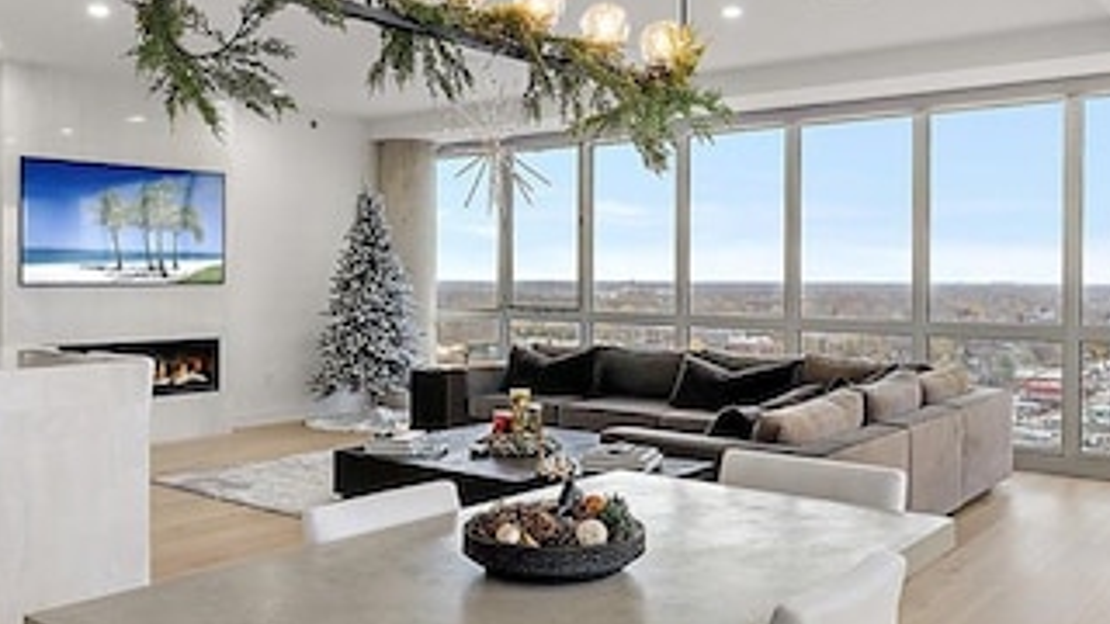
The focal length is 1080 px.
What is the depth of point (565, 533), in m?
2.15
